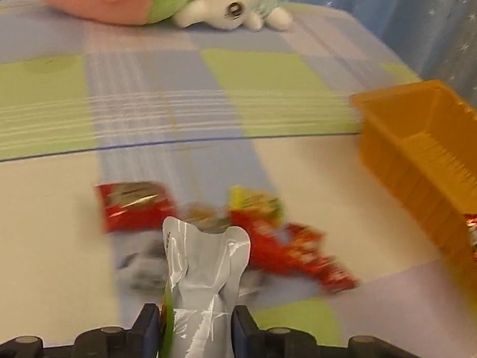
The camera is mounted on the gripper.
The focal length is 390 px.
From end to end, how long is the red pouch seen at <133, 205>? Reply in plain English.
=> I'd say 51 mm.
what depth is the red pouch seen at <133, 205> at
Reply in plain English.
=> 266 mm.
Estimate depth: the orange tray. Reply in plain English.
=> 408 mm, roughly.
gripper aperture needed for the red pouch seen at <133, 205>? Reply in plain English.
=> About 35 mm across.
